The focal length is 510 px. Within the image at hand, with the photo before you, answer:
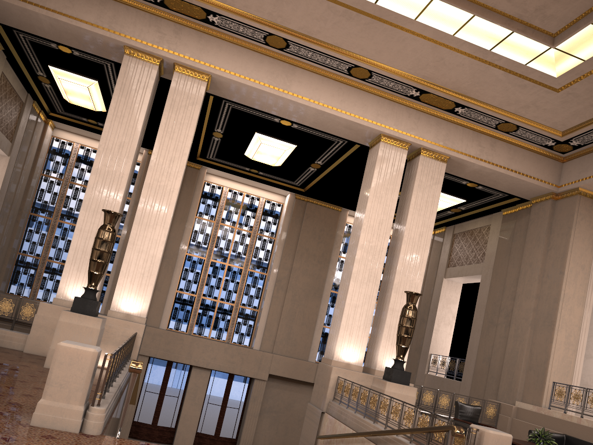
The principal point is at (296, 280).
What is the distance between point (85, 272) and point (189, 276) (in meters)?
7.74

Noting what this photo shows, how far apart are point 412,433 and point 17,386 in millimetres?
5131

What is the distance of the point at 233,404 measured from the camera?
57.0 ft

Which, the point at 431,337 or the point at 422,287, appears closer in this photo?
the point at 431,337

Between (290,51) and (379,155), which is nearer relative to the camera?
(290,51)

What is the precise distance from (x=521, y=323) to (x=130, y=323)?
9305 millimetres

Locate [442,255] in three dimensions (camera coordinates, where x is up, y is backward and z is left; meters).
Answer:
(0.88, -17.77, -5.07)

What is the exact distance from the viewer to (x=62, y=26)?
10194 millimetres

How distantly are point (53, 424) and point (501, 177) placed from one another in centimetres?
1139

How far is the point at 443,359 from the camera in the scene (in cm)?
1712

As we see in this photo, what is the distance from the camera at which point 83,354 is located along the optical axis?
4983 millimetres

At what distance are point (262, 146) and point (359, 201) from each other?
3641 millimetres

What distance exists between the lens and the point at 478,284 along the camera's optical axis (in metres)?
20.6

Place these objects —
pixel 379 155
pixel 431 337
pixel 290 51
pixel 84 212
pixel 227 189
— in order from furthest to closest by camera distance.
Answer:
pixel 227 189, pixel 431 337, pixel 379 155, pixel 290 51, pixel 84 212

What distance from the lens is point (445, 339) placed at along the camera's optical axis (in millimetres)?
17180

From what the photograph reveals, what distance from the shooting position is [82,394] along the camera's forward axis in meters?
4.97

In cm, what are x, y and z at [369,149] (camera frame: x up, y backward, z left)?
(329, -1274, -181)

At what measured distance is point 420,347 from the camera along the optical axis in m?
17.6

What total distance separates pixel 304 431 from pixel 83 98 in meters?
10.4

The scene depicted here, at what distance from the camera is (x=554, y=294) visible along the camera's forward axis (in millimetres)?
12121

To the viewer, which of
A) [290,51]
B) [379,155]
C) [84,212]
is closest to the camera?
[84,212]

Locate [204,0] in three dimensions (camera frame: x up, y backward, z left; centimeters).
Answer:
(539, -982, 177)
